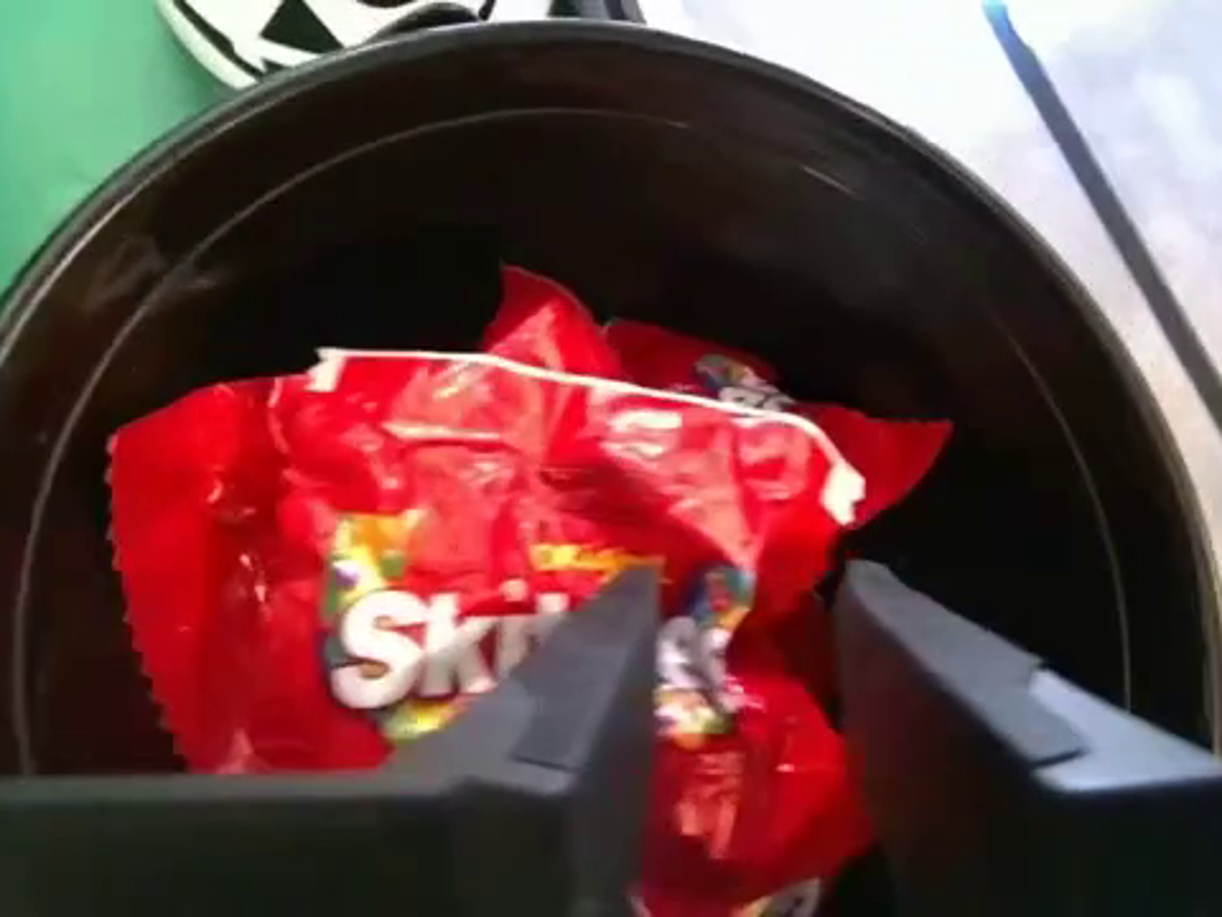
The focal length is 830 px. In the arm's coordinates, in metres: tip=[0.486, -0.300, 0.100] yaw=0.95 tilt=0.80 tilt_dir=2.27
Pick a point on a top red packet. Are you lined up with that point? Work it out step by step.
Top red packet: at (724, 551)
Going straight down, the gripper lands at: (753, 606)
Error right in the image ≈ -0.005 m
Error up in the image ≈ 0.007 m
Image right, in the arm's axes = (cos(yaw), sin(yaw)) = (cos(0.95), sin(0.95)) = (0.582, 0.813)
Image up, in the arm's axes = (-sin(yaw), cos(yaw)) = (-0.813, 0.582)
Move = error right × image right + error up × image up = -0.005 × (0.582, 0.813) + 0.007 × (-0.813, 0.582) = (-0.009, 0.000) m
Target = tip + move = (0.486, -0.300) + (-0.009, 0.000) = (0.477, -0.300) m
Length of the move = √((-0.009)² + 0.000²) = 0.009 m
Lined up (within 0.02 m)? 0.009 < 0.02, so yes
